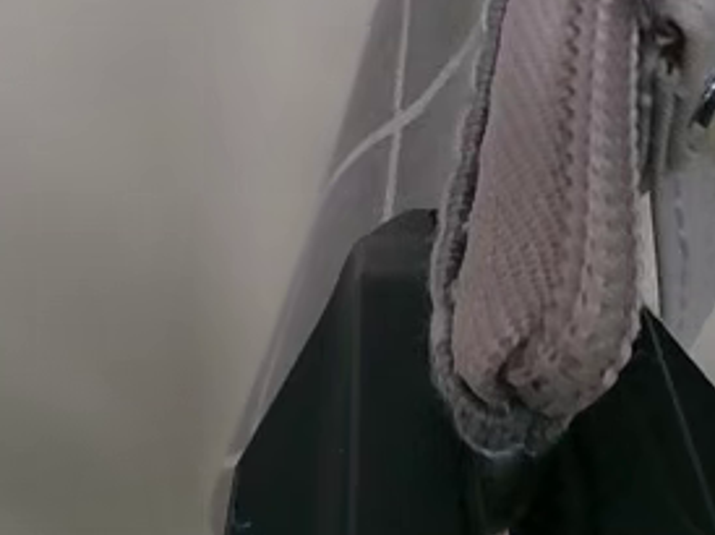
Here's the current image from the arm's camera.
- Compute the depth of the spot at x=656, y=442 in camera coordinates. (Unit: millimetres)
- Depth: 62 millimetres.
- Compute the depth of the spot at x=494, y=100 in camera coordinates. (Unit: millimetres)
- Depth: 68 millimetres.
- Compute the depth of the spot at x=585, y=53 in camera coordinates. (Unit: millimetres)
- Depth: 66 millimetres.
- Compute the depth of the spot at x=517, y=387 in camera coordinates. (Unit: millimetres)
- Depth: 61 millimetres.
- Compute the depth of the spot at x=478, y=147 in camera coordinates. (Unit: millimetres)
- Depth: 68 millimetres.
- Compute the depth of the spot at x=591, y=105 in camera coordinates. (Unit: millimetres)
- Depth: 65 millimetres.
